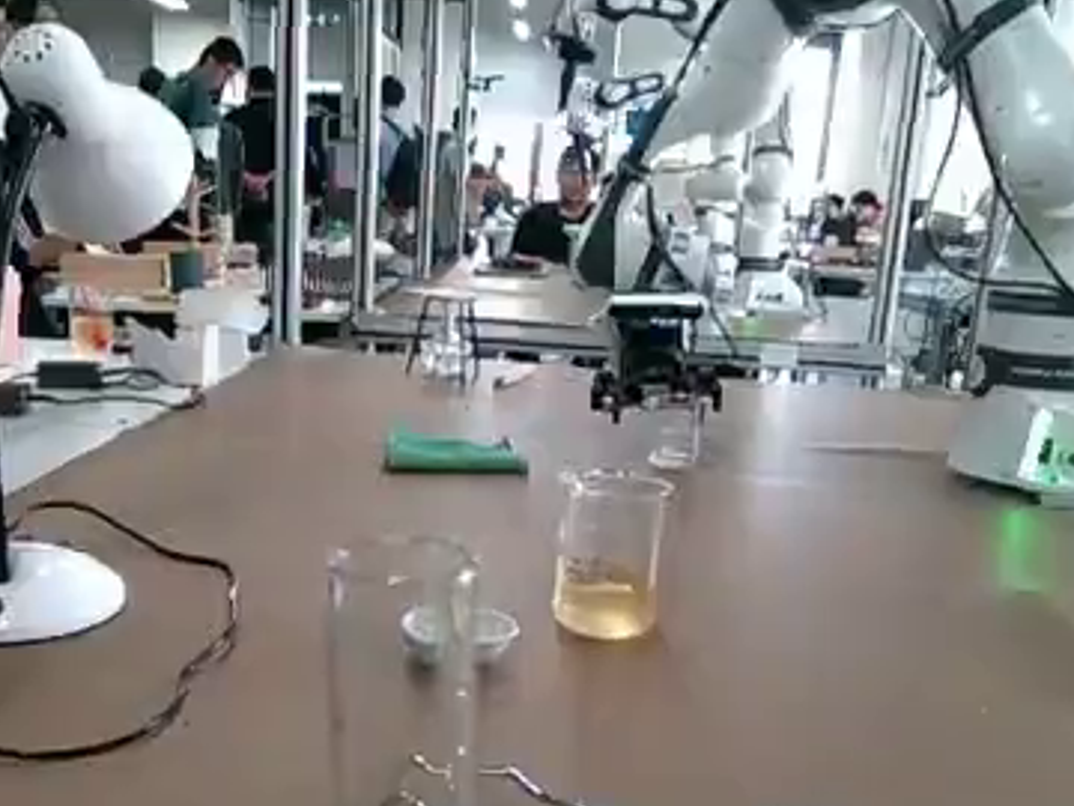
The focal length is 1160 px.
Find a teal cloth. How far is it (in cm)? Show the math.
Pixel: (416, 452)
Edge pixels: (385, 448), (522, 458)
Apparent size = sqrt((522 - 385)**2 + (458 - 448)**2) = 137 px
True size ~ 14.3 cm
Distance = focal length * true size / apparent size = 1160 * 14.3 / 137 = 121.1 cm
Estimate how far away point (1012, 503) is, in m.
1.20
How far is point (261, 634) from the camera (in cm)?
73.7
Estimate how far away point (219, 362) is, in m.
1.73
